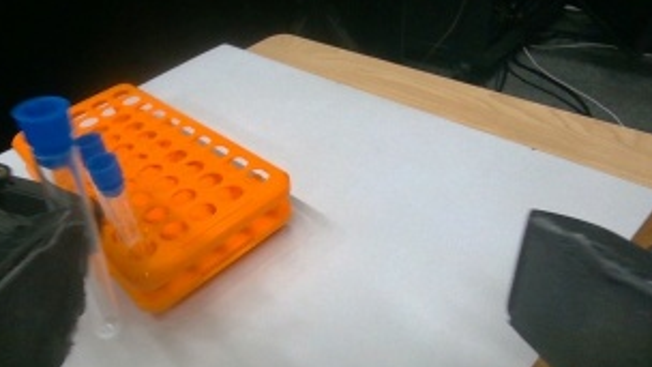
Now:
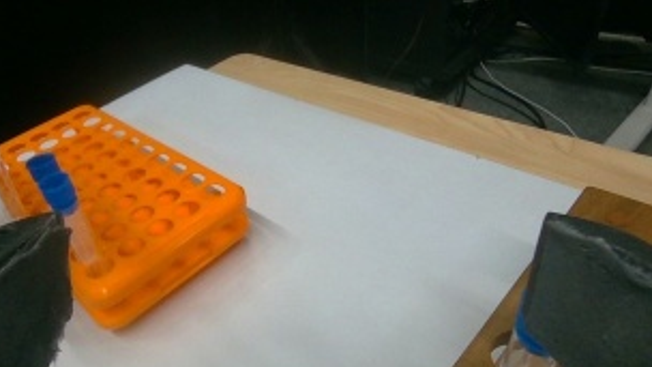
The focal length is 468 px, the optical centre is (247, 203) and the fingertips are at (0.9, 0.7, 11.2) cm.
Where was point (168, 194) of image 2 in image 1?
[209, 177]
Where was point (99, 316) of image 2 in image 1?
[141, 299]
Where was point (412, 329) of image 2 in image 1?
[462, 327]
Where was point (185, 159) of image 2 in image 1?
[227, 142]
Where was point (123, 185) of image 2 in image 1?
[163, 167]
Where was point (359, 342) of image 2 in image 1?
[405, 337]
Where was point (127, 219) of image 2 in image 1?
[169, 202]
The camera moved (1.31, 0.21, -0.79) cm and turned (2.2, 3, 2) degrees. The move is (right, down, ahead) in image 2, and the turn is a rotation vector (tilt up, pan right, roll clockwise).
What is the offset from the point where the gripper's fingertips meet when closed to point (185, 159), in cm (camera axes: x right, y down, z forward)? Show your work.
Same point in image 1: (227, 142)
Lens distortion: small
Corrected for the turn = (227, 142) rotated by (-2.2, -3, -2) degrees = (201, 161)
Shift in x = 201 - 185 = 16 px
Pixels from centre = 201 - 247 = -46 px
Depth = (focal length · move right - pixels from centre · move ahead) / shift = (468 · 1.31 - (-46) · (-0.79)) / 16 = (613.08 - 36.34) / 16 = 576.74 / 16 = 36.0 cm
Right of the camera = (x - centre x) · depth / focal length = (185 - 247) · 36.0 / 468 = -4.8 cm
Down from the camera = (y - centre y) · depth / focal length = (159 - 203) · 36.0 / 468 = -3.4 cm
Offset = (right, down, depth) - fingertips = (-4.8, -3.4, 36.0) - (0.9, 0.7, 11.2) = (-5.7, -4.1, 24.8) cm
Between the fingers? no
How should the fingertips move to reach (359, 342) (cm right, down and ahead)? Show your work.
Same point in image 1: (405, 337)
Lens distortion: small
Corrected for the turn = (405, 337) rotated by (-2.2, -3, -2) degrees = (385, 349)
Shift in x = 385 - 359 = 26 px
Pixels from centre = 385 - 247 = 138 px
Depth = (focal length · move right - pixels from centre · move ahead) / shift = (468 · 1.31 - 138 · (-0.79)) / 26 = (613.08 - (-109.02)) / 26 = 722.1 / 26 = 27.8 cm
Right of the camera = (x - centre x) · depth / focal length = (359 - 247) · 27.8 / 468 = 6.7 cm
Down from the camera = (y - centre y) · depth / focal length = (342 - 203) · 27.8 / 468 = 8.3 cm
Offset = (right, down, depth) - fingertips = (6.7, 8.3, 27.8) - (0.9, 0.7, 11.2) = (5.8, 7.6, 16.6) cm
Between the fingers? no
